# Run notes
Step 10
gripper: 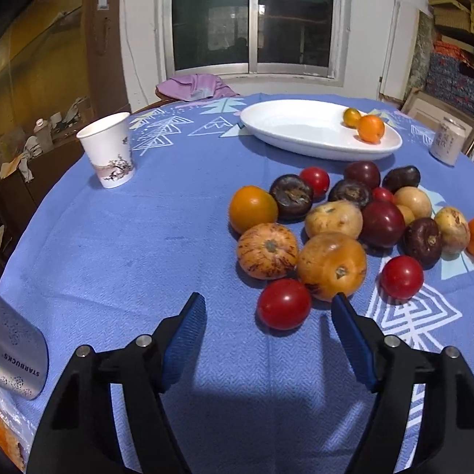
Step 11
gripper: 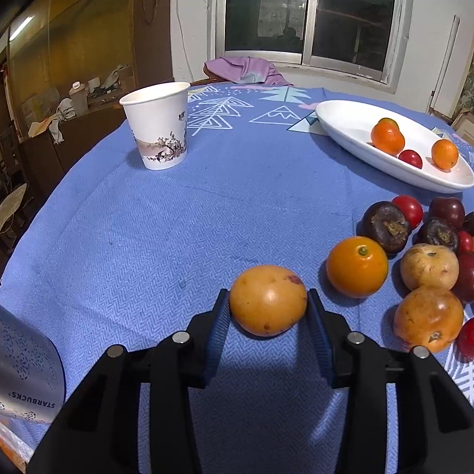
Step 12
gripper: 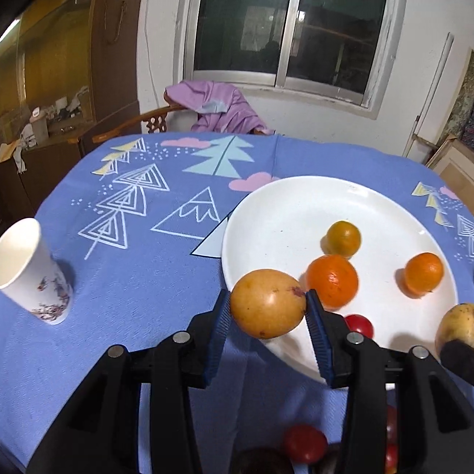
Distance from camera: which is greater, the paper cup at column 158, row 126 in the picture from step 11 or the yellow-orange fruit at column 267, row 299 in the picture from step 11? Of the paper cup at column 158, row 126 in the picture from step 11 and the yellow-orange fruit at column 267, row 299 in the picture from step 11, the one farther from the camera is the paper cup.
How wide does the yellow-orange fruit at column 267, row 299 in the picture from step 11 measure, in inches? The yellow-orange fruit at column 267, row 299 in the picture from step 11 is approximately 1.6 inches in width.
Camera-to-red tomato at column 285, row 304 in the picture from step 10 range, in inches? The red tomato at column 285, row 304 in the picture from step 10 appears at a camera distance of 4.5 inches.
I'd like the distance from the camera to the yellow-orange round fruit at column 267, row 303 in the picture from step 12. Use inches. From the look of it, the yellow-orange round fruit at column 267, row 303 in the picture from step 12 is 4.1 inches from the camera.
